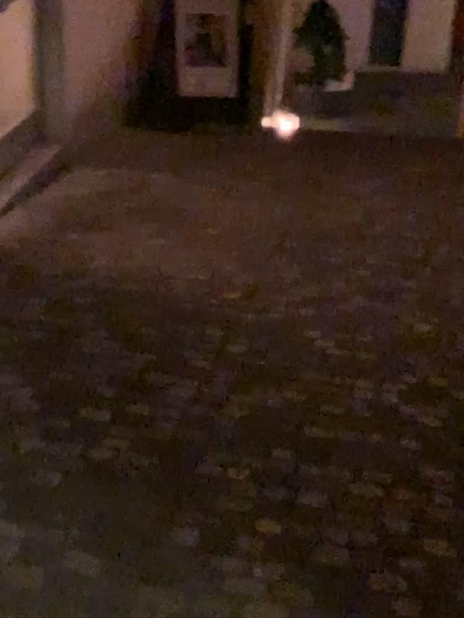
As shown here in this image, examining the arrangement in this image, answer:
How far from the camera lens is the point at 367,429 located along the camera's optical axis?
11.2 feet

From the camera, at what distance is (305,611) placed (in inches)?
91.7

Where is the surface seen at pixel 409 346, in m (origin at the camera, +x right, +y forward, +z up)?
(0.67, 4.22, -0.15)

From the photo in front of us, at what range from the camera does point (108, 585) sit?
2.35 metres

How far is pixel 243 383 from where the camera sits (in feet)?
12.1

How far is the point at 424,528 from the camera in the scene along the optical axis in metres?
2.77

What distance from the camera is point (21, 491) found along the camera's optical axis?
271 centimetres

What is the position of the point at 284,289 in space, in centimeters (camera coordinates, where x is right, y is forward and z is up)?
(23, 481, 8)

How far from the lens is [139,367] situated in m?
3.71

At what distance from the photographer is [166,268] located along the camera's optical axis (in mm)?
4953

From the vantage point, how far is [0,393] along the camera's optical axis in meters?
3.34
